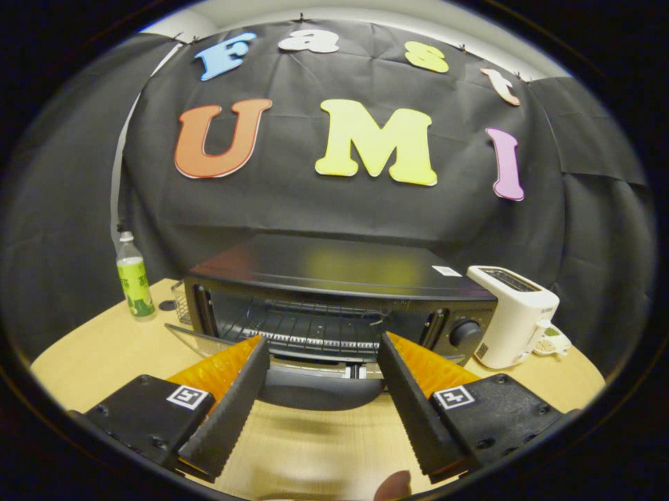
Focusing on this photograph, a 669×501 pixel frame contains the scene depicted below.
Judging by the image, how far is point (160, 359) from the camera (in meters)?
0.240

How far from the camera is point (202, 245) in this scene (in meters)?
0.555

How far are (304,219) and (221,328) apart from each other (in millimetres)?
388

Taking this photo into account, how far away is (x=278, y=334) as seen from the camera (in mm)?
313

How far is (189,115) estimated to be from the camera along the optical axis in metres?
0.501

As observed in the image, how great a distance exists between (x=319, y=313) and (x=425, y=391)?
1.077ft

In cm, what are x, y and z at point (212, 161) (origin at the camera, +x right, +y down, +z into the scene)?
(-33.8, -29.2, 53.2)

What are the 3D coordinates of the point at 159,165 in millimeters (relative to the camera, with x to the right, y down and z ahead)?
(-544, -315, 509)

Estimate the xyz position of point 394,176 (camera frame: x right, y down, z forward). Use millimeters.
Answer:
(162, -231, 575)

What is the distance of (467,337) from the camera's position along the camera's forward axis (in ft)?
0.571

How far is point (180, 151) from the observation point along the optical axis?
0.515 meters

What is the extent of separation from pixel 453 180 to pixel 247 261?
0.613 m

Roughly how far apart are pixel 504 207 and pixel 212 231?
89.4cm

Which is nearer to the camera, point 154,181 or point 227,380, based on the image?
point 227,380

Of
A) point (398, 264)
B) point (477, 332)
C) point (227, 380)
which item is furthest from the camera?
point (398, 264)

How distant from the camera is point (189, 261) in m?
0.560

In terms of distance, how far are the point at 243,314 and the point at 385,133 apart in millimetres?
628

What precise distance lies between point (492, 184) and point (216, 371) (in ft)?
2.639

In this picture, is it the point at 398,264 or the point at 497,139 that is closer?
the point at 398,264

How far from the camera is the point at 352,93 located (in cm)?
54.8

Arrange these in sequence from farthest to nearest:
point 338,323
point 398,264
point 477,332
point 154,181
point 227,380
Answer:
1. point 154,181
2. point 338,323
3. point 398,264
4. point 477,332
5. point 227,380

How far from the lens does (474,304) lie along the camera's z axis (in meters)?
0.179

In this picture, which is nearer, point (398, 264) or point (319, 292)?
point (319, 292)
